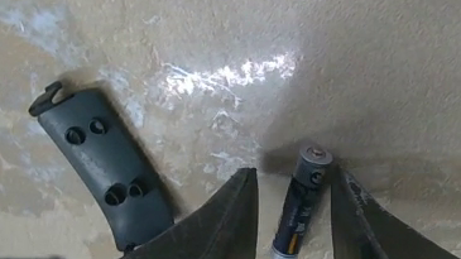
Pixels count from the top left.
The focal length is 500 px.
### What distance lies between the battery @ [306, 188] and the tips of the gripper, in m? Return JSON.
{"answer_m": 0.005}

